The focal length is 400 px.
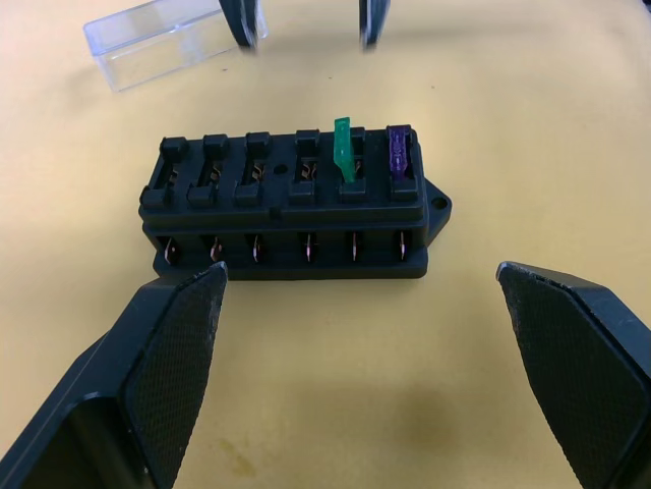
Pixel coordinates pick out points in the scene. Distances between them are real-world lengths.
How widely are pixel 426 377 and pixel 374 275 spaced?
1.38 inches

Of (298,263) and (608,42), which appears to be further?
(608,42)

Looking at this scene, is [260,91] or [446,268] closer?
[446,268]

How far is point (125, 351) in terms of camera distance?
61 mm

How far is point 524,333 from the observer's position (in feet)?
0.294

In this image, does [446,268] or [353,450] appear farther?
[446,268]

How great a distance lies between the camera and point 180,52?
22.0 cm

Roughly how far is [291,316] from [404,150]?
0.212ft

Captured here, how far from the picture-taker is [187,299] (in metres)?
0.078

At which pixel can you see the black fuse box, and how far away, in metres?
(290, 208), 0.121 metres

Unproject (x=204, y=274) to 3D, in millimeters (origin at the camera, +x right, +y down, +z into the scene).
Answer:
(-27, 8, 91)

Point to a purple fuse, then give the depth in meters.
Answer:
[399, 158], 0.122 meters

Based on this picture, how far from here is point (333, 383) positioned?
0.117 m

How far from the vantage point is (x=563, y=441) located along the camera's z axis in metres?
0.075

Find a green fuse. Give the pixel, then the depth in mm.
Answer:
(344, 152), 121 mm

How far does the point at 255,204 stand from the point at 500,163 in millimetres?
98

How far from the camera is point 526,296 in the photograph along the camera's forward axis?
0.292 feet

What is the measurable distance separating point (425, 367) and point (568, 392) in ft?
0.152

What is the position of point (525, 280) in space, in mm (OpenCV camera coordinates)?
(45, 9, 90)

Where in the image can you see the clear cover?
[168,41]

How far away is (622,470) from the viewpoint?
0.061 m
